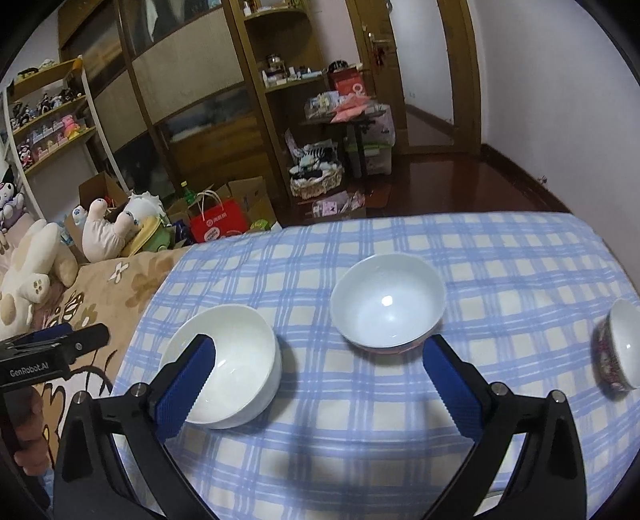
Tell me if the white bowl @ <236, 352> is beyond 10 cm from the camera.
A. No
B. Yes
B

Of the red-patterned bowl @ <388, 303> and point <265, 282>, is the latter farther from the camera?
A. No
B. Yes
B

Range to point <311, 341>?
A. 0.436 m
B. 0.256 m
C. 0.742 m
B

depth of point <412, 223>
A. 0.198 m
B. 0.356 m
B

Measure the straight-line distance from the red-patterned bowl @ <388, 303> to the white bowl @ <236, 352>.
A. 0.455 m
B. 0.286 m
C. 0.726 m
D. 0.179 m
D

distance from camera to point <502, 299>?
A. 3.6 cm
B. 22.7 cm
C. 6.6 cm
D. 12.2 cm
B

